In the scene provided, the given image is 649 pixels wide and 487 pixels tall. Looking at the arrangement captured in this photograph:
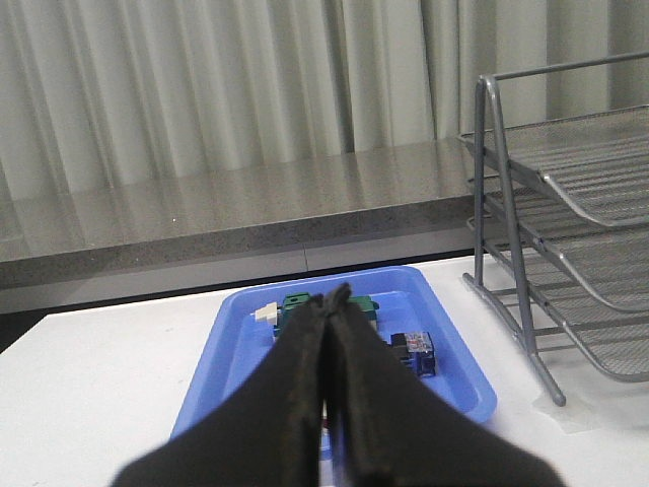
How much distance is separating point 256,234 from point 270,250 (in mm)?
33

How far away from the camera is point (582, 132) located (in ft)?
2.14

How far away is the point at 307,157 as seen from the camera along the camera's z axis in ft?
4.41

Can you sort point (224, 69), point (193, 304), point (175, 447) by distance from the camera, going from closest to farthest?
point (175, 447) < point (193, 304) < point (224, 69)

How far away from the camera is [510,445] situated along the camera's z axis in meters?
0.07

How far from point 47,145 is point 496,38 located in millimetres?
1209

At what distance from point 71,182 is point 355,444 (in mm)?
1441

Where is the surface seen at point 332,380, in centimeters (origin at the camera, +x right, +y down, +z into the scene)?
(0.1, 3.3, 10.2)

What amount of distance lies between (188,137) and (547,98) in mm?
938

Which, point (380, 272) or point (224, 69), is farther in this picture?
point (224, 69)

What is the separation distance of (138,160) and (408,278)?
963mm

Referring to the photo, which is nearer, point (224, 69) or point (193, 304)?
point (193, 304)

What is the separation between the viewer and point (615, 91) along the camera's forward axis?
129.3 cm

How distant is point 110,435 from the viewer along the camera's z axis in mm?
472

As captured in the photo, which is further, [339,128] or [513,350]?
[339,128]

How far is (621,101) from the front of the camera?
129.7 centimetres

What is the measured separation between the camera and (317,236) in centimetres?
75.1

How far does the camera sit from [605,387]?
0.43 metres

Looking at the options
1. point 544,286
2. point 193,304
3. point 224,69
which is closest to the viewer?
point 544,286

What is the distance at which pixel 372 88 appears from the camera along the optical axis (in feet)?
4.22

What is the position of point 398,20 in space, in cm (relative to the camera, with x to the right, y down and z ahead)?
(17.6, -48.3, 120.6)

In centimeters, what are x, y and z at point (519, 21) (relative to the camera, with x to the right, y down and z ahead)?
(48.0, -49.2, 123.9)

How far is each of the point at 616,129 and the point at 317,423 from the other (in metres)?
0.70
